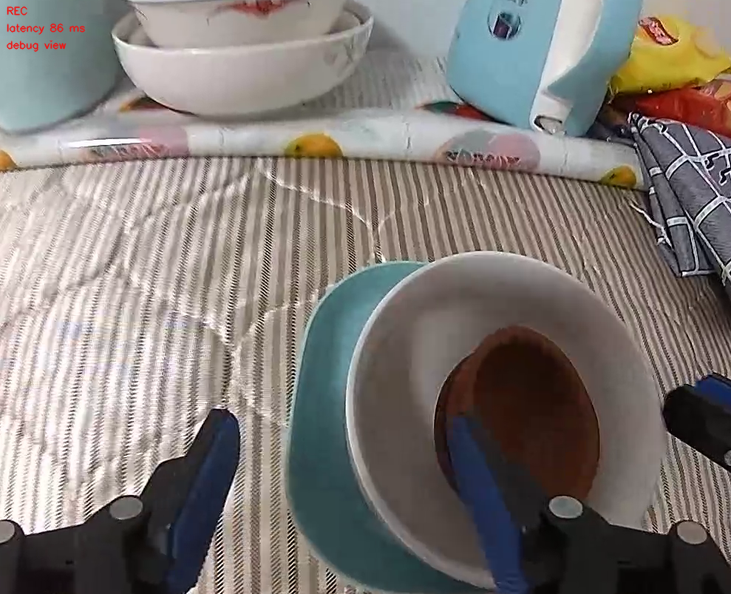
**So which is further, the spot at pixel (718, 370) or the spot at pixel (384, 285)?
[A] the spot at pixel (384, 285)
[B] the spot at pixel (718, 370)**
[B] the spot at pixel (718, 370)

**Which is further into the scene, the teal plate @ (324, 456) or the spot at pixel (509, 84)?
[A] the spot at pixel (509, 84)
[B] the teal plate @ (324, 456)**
[A] the spot at pixel (509, 84)

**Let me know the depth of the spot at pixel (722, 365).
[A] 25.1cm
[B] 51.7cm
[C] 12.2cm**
[A] 25.1cm

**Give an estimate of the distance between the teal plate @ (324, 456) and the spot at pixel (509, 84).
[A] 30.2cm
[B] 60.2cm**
[A] 30.2cm

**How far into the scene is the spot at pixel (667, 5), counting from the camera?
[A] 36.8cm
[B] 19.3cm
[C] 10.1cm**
[A] 36.8cm

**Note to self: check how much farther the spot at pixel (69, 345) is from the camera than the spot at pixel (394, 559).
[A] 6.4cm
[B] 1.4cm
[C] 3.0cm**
[A] 6.4cm

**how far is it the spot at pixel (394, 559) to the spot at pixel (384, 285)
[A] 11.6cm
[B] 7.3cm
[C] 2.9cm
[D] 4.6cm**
[A] 11.6cm

